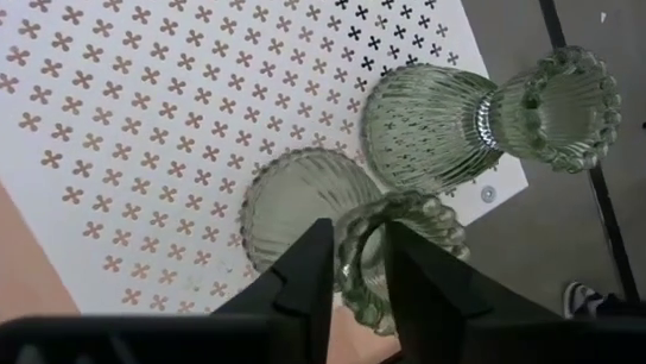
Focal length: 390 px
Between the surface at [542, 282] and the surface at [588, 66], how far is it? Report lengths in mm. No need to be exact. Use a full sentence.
The surface at [588, 66] and the surface at [542, 282] sit about 1699 mm from each other.
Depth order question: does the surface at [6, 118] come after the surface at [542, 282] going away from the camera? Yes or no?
no
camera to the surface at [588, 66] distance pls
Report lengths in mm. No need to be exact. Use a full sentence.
The distance from the camera to the surface at [588, 66] is 123 mm.
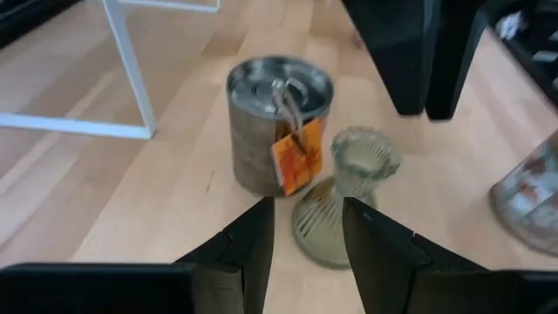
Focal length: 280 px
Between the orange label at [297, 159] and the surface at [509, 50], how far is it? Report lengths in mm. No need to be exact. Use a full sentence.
The surface at [509, 50] and the orange label at [297, 159] sit about 508 mm from each other.
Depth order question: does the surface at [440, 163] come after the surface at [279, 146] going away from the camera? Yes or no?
yes
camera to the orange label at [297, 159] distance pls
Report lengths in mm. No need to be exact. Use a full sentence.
The distance from the camera to the orange label at [297, 159] is 190 mm.
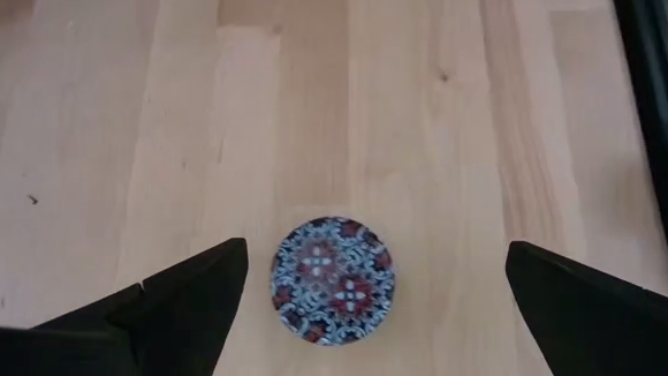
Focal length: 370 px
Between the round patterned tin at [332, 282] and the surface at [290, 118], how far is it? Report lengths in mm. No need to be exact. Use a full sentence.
The surface at [290, 118] and the round patterned tin at [332, 282] sit about 120 mm from each other.
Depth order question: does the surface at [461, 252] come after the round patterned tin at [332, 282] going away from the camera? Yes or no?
yes
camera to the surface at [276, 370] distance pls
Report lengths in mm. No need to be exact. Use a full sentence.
The distance from the camera to the surface at [276, 370] is 210 mm.
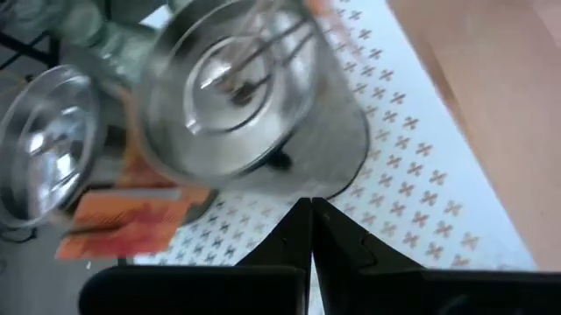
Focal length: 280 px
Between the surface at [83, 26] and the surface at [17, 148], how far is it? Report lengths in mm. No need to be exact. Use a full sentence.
The surface at [17, 148] and the surface at [83, 26] sit about 88 mm from each other.
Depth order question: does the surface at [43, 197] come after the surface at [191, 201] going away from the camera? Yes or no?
no
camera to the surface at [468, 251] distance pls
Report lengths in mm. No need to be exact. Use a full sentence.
The distance from the camera to the surface at [468, 251] is 132 mm.
